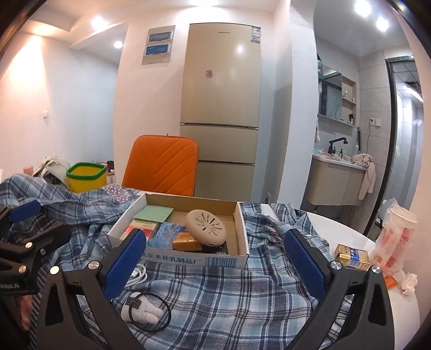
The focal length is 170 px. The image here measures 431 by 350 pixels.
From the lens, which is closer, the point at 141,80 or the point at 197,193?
the point at 197,193

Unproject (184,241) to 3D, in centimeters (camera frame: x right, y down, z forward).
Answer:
(-5.3, 10.2, 26.4)

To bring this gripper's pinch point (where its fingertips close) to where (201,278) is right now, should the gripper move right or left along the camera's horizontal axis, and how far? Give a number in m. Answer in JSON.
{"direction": "left", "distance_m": 0.023}

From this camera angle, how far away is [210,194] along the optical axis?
1.187 metres

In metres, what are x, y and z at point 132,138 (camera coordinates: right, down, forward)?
(-0.887, -0.464, 1.560)

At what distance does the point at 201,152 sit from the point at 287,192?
2.437 ft

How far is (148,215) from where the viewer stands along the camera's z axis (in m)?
0.332

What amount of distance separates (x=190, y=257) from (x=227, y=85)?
1028mm

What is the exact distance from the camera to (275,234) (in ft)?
1.036

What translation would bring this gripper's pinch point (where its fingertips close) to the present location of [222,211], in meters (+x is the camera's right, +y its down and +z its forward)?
(0.016, 0.038, 0.274)

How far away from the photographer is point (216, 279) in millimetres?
223

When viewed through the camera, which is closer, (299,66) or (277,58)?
(299,66)

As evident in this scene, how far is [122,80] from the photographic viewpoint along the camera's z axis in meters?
1.345

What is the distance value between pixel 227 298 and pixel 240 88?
1.082m

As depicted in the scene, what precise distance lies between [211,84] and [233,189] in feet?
2.404

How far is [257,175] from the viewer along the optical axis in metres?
1.668

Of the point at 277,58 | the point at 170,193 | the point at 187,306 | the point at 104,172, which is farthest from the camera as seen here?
the point at 277,58

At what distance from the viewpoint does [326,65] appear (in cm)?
120.2

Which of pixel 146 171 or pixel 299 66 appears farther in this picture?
pixel 299 66

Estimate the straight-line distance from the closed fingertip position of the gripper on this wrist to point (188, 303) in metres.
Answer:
0.140

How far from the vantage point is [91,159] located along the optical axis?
2482 mm

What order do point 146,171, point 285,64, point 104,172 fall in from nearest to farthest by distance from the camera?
point 104,172 → point 146,171 → point 285,64

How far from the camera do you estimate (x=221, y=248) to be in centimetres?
26.3

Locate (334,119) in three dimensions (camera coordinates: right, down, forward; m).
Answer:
(1.295, -0.675, 1.358)

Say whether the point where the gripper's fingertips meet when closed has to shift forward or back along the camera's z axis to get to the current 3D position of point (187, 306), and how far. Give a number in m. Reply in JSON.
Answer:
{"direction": "forward", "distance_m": 0.041}

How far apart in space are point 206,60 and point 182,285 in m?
1.169

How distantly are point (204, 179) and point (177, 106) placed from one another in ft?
2.705
